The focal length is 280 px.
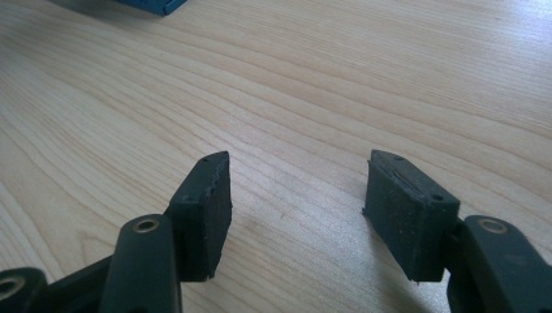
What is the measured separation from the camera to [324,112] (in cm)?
13.7

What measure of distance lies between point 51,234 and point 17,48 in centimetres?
19.4

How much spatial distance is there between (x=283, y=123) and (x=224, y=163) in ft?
0.183

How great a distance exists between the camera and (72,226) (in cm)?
12.8

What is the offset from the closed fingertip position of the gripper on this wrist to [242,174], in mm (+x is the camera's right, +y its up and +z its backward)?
(-23, -1, -14)

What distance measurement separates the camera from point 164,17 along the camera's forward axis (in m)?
0.215

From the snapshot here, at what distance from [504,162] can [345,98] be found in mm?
69

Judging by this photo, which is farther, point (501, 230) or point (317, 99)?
point (317, 99)

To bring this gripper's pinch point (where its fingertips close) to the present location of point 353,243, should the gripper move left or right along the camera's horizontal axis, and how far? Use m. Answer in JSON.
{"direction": "right", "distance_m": 0.019}

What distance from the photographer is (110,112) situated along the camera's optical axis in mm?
166

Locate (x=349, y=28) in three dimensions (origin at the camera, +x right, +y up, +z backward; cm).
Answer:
(4.4, 7.6, -16.8)

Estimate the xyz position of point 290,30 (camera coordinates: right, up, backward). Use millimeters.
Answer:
(10, 79, -177)

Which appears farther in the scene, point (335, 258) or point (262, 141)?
point (262, 141)

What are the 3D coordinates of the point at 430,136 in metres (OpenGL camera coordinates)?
(0.066, 0.008, -0.120)

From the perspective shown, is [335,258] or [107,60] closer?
[335,258]

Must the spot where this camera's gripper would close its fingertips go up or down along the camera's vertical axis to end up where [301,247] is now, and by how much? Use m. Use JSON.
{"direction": "down", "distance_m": 0.027}

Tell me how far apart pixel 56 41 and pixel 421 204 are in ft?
0.932

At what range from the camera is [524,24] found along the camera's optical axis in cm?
14.4

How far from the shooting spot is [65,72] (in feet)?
0.653

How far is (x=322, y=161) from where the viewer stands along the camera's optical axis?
0.123 meters

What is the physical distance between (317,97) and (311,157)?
3.6 cm

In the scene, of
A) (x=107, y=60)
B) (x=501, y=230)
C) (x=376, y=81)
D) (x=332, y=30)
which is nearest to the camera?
(x=501, y=230)

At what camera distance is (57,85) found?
0.192 m

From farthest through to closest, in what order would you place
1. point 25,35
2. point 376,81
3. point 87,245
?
point 25,35 > point 376,81 > point 87,245

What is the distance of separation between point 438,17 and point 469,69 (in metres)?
0.044

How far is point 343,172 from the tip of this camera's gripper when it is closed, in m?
0.020

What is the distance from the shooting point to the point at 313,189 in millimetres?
117
